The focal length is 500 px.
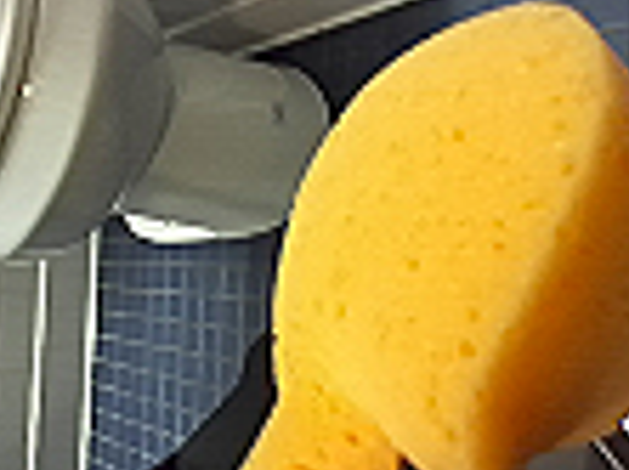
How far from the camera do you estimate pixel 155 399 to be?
3.182 ft

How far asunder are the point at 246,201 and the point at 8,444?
0.771 metres

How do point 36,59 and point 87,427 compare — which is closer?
point 36,59

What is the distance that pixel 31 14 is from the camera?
36.6 cm

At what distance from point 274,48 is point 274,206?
29.1 centimetres

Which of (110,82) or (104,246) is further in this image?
(104,246)

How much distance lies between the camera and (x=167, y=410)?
37.27 inches

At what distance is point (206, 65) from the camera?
636 mm

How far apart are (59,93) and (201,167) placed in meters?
0.245

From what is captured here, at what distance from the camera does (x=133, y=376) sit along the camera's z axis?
102.3 centimetres

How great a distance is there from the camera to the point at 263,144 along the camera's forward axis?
0.660 metres

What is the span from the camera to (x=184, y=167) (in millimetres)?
620

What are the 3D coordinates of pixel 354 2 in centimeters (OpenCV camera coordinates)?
(5.7, -32.8, 70.0)

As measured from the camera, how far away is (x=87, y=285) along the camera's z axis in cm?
114.2

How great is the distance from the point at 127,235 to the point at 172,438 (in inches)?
16.55

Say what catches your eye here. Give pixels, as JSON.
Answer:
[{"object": "sponge", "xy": [507, 240]}]

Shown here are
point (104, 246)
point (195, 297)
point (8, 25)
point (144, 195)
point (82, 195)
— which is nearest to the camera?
point (8, 25)

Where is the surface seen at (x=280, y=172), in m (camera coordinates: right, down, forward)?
(-0.045, -0.086, 0.688)
